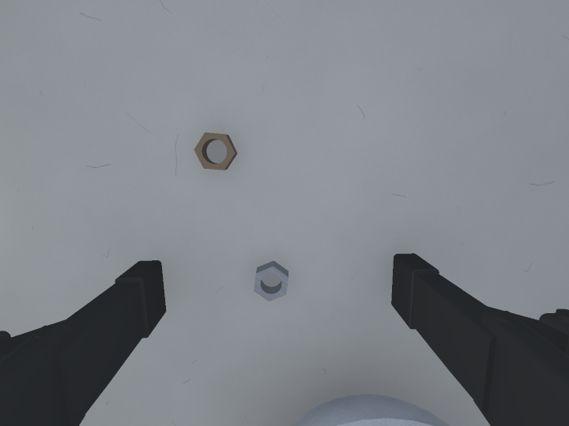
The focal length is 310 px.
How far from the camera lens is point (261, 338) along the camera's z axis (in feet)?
0.433

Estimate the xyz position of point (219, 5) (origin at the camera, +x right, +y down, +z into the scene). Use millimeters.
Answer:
(-23, -73, 108)

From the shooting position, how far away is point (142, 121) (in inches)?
4.53

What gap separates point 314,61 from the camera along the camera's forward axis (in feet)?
0.367

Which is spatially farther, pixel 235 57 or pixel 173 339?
pixel 173 339

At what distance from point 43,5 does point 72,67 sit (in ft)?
0.070

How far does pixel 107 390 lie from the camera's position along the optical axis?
5.35 inches

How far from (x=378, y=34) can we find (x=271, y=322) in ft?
0.391

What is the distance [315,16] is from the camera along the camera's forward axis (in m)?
0.109

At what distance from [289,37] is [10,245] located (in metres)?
0.136

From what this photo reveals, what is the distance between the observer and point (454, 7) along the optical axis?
10.9cm

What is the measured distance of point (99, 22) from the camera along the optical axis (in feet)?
0.357

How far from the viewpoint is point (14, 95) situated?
0.113 metres

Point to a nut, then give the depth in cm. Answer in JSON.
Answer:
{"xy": [267, 289], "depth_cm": 12.4}

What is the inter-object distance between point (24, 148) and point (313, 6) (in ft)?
0.391

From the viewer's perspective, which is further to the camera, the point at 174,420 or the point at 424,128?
the point at 174,420

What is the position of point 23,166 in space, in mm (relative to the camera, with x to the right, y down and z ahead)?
(-100, -18, 118)
